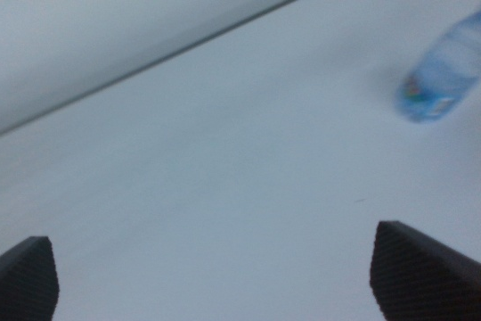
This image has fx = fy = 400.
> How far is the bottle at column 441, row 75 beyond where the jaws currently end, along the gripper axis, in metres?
It's 0.335 m.
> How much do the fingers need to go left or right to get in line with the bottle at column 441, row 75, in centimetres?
About 26.1 cm to the right, I think.
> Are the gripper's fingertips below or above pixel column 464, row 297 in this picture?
In the picture, the gripper's fingertips are above pixel column 464, row 297.
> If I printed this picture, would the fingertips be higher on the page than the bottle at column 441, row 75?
No.
